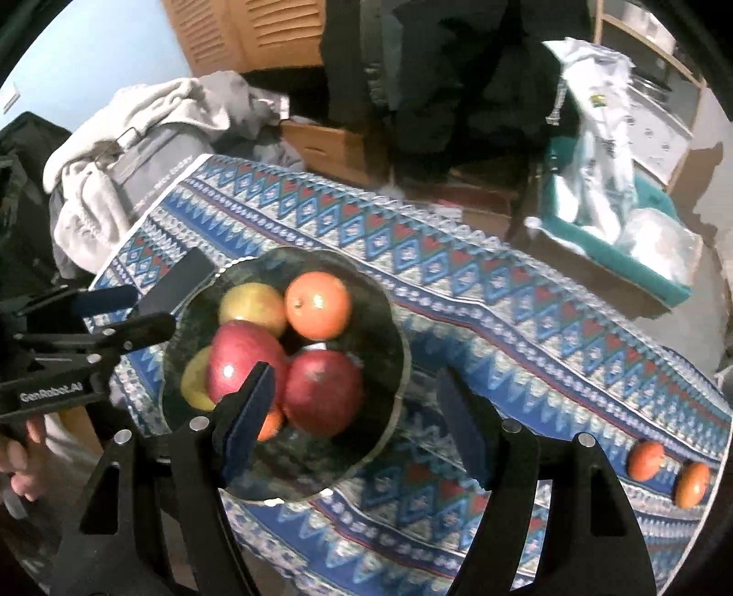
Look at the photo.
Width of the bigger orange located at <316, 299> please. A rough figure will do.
Approximately 58 millimeters.
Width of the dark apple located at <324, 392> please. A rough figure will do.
Approximately 59 millimeters.
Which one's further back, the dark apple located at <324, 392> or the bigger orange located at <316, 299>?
The bigger orange.
